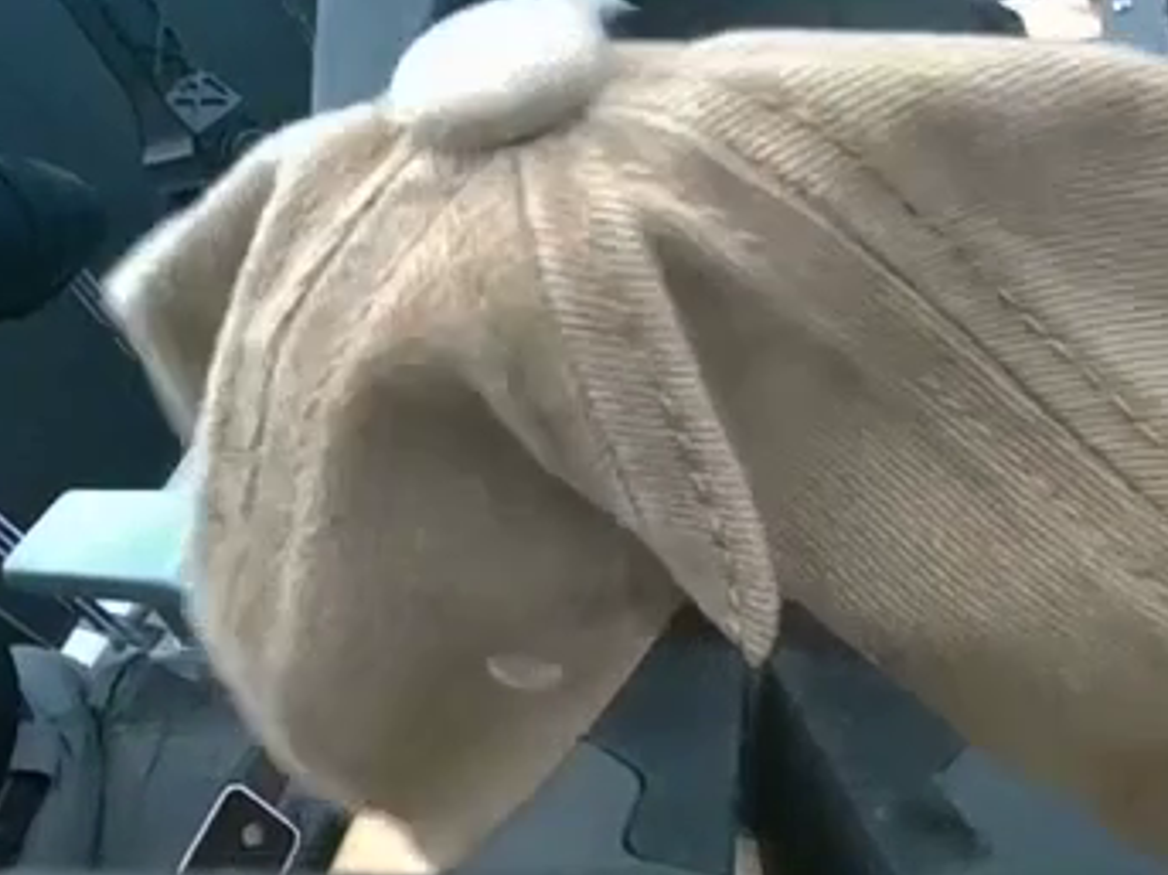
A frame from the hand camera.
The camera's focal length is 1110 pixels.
Horizontal move in the image needed to bring the tan hat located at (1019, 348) to the top button: left.
The vertical direction in the picture that takes the tan hat to the top button is up.
